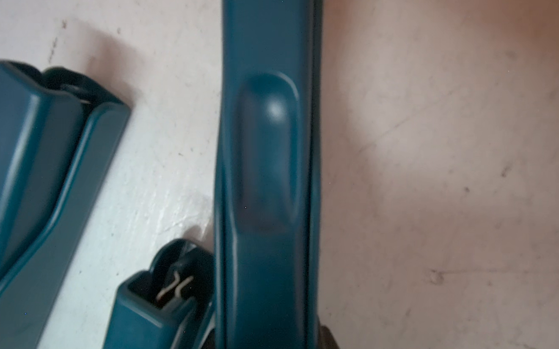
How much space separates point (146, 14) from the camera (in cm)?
10.6

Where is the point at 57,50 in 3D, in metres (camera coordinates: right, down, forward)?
(-0.091, -0.048, 0.117)

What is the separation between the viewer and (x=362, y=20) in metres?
0.09

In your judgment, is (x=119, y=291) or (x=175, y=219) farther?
(x=175, y=219)

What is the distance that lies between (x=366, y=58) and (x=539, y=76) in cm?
4.8

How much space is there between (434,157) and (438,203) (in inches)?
0.55

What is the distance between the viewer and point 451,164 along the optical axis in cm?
9.0

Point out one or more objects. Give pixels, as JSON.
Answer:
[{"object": "gripped teal pliers", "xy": [266, 192]}]

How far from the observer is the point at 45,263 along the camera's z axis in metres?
0.11

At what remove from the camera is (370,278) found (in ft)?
0.33

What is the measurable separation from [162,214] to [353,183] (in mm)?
76

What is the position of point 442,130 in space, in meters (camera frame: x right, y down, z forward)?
(0.051, -0.013, 0.089)

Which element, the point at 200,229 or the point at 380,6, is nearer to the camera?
the point at 380,6

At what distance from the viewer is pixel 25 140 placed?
0.285ft

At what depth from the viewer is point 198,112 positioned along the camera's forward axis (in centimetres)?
10.6

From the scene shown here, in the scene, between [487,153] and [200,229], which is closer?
[487,153]

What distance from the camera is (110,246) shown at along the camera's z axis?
0.401 feet

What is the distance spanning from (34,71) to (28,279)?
2.93 inches
